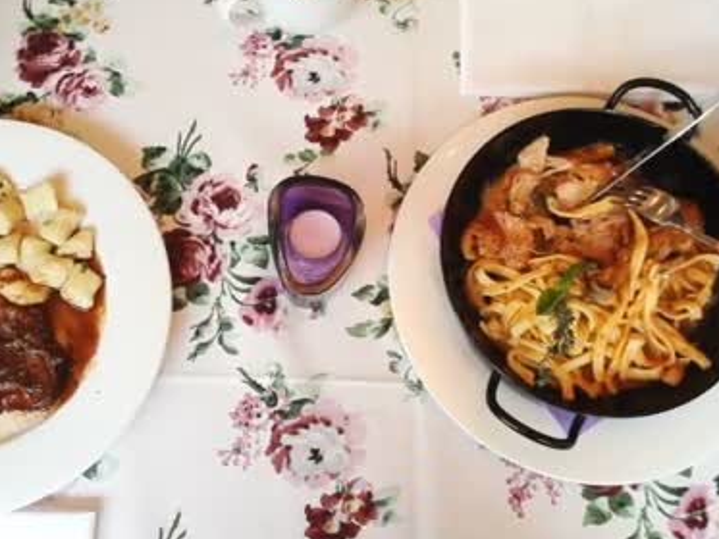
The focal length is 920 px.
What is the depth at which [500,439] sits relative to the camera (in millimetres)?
899

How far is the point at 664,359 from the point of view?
0.90 meters

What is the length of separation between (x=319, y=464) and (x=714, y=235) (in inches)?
18.0

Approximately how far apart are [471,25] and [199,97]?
0.32 meters

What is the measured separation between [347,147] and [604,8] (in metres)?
0.34

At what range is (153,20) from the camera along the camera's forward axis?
41.2 inches

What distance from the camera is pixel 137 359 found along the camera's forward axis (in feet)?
2.94

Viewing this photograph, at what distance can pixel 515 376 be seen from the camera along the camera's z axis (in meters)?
0.87

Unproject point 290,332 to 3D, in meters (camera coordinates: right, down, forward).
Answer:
(-0.07, 0.06, 0.95)

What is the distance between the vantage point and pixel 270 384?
0.93m

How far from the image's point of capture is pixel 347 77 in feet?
3.41

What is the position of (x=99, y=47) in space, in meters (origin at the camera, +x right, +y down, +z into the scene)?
(-0.30, -0.25, 1.03)

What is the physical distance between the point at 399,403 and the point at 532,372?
14 cm

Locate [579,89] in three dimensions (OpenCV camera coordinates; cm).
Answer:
(24, -20, 104)

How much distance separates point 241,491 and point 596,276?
1.35ft

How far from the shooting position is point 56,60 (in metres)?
1.03

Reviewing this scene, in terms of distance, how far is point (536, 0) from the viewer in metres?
1.07

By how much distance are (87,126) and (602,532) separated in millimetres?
680

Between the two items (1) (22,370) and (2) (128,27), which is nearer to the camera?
(1) (22,370)
